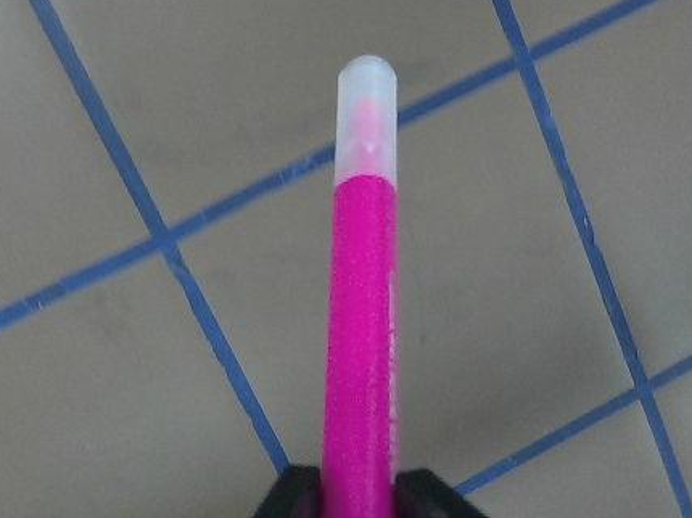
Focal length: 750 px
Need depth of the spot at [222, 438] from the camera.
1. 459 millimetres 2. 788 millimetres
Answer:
1
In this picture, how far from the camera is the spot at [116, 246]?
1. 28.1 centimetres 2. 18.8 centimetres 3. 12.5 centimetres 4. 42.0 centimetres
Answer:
4
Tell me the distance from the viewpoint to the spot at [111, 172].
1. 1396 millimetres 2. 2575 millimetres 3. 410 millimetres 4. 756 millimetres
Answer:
3
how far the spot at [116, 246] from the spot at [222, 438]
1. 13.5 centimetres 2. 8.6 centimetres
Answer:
1
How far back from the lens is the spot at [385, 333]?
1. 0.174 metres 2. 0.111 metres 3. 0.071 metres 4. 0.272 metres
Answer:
1
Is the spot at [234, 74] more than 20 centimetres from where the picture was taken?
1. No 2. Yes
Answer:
2
